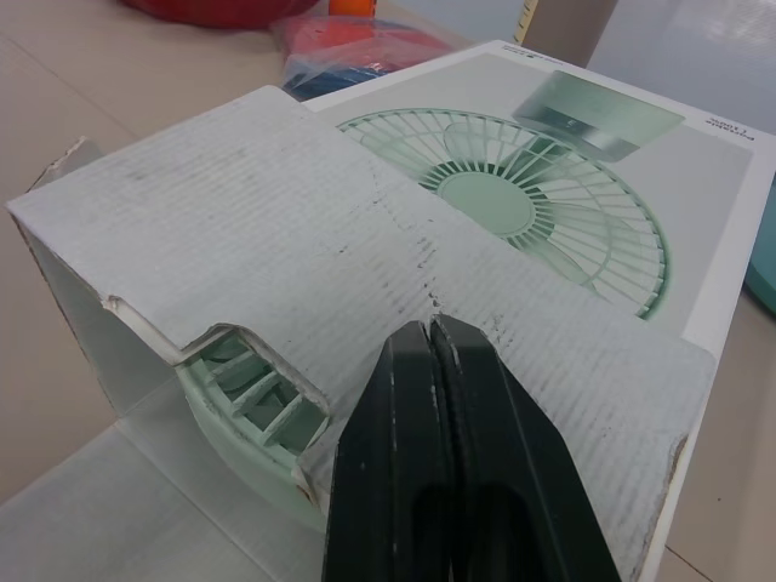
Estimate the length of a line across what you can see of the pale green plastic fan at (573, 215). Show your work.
True size ~ 10.3 cm
Edge pixels: (402, 109), (667, 273)
Size in pixels = sqrt((667 - 402)**2 + (273 - 109)**2) = 312 px
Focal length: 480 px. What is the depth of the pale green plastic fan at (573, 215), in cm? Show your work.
Distance = focal length * true size / size in pixels = 480 * 10.3 / 312 = 15.8 cm
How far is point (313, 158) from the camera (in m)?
0.137
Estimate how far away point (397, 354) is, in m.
0.083
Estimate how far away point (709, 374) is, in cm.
10.5
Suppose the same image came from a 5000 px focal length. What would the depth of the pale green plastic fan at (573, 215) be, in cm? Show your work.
Distance = focal length * true size / size in pixels = 5000 * 10.3 / 312 = 165.1 cm
